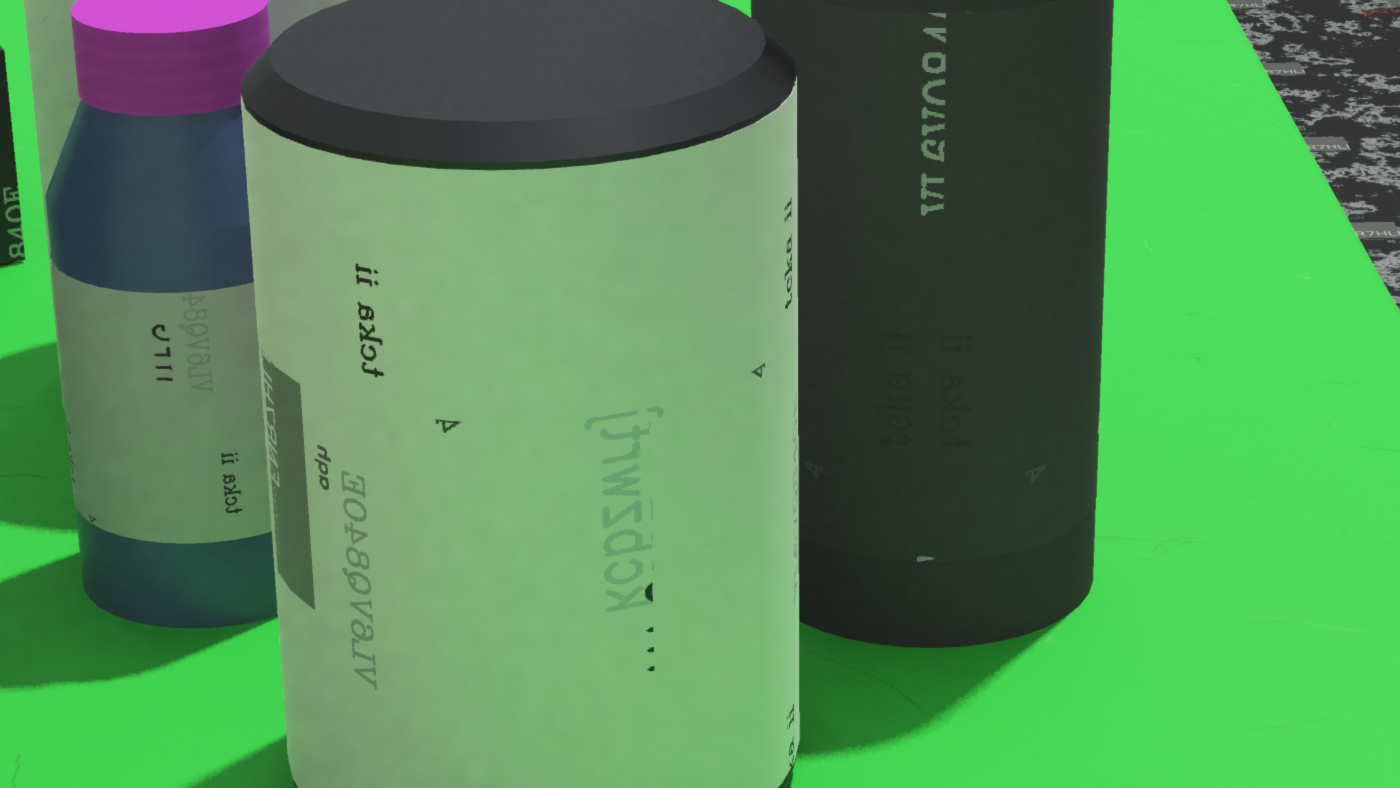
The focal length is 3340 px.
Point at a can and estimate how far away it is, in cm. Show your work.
Location: (530, 391)
Endpoints: (262, 395), (797, 393)
Size in the image = √((797 − 262)² + (395 − 393)²) = 535 px
True size ≈ 7.2 cm
Depth = focal length × true size ÷ size in the image = 3340 × 7.2 ÷ 535 = 44.9 cm
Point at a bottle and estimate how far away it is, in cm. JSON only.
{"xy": [163, 314], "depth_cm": 51.0}
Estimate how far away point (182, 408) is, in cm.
51.7
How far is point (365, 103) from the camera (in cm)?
42.3
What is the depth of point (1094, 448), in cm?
52.8
